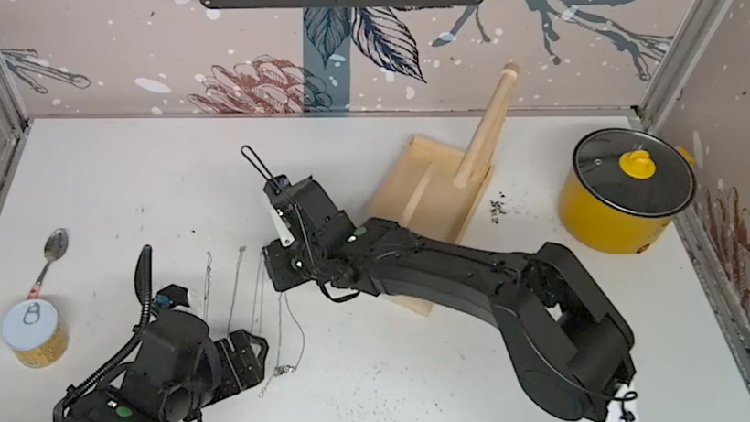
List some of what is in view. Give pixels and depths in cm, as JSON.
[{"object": "yellow can with white lid", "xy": [31, 329], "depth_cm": 90.7}, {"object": "metal spoon", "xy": [56, 243], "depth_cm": 103.6}, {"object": "yellow pot with black lid", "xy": [625, 187], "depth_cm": 97.1}]
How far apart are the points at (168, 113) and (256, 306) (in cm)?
46.2
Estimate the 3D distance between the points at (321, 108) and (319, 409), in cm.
58.1
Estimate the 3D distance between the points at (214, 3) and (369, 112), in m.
0.444
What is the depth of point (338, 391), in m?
0.901
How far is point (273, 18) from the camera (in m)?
1.127
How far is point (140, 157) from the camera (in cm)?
120.4
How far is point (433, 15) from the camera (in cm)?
112.8
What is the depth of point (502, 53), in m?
1.180
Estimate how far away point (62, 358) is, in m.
0.939
